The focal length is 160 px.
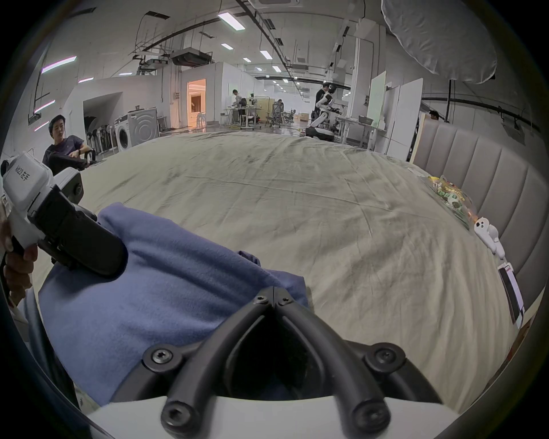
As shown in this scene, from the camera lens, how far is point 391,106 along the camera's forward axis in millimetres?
2330

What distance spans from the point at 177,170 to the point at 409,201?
1.856 feet

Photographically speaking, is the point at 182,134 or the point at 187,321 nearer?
the point at 187,321

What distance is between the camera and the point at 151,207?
208 millimetres

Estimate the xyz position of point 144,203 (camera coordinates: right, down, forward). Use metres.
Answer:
(-0.218, -0.027, 0.215)

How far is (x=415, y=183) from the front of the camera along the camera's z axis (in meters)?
0.441

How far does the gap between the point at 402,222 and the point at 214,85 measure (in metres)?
7.845

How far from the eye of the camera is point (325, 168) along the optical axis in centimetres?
40.5

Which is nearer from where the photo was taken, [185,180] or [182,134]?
[185,180]

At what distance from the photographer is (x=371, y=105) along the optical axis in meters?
2.959

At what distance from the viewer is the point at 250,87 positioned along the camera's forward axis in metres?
5.464

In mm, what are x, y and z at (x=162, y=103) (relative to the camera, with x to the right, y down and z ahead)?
(-4844, -5022, 4703)

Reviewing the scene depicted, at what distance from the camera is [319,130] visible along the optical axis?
340.5cm

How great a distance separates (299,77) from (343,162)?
748.4 cm

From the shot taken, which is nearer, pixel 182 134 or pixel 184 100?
pixel 182 134

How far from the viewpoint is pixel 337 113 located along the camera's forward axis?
3.416 meters

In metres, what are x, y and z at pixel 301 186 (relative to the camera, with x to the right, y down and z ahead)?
(0.049, -0.061, 0.295)

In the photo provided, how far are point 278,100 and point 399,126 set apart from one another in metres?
5.154

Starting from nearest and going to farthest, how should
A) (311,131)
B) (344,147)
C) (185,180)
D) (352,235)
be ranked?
(352,235) → (185,180) → (344,147) → (311,131)

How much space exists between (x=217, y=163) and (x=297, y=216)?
0.265m

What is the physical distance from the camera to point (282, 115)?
5770 mm

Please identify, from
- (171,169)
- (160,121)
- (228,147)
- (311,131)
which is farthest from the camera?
(160,121)

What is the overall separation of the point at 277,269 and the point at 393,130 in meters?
3.690
